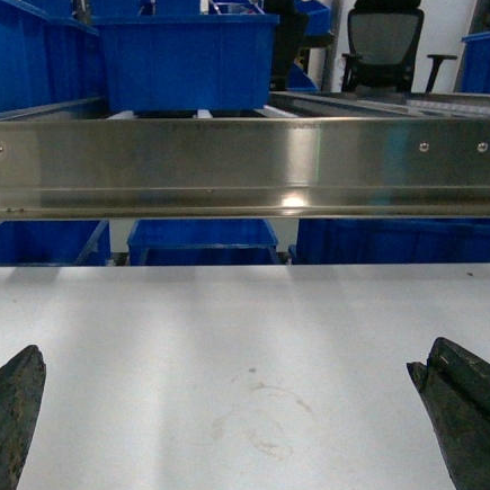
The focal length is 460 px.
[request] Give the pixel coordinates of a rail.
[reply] <186, 165>
